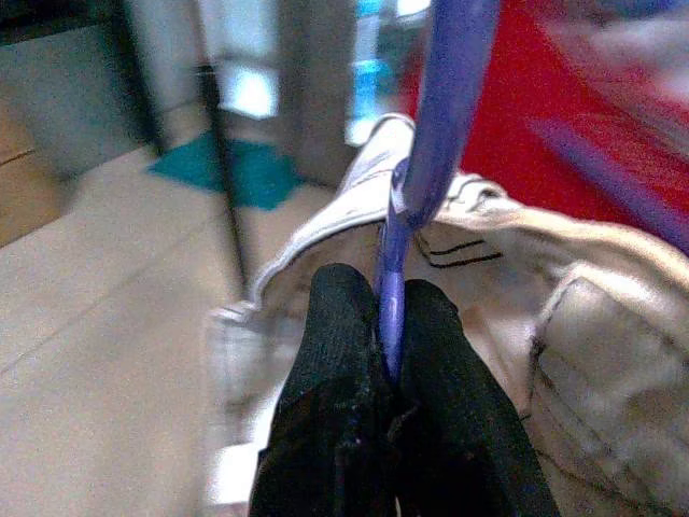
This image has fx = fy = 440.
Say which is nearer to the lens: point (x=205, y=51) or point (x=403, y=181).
Point (x=403, y=181)
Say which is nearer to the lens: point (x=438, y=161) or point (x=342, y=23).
Point (x=438, y=161)
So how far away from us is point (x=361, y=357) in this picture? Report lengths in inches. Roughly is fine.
~3 in
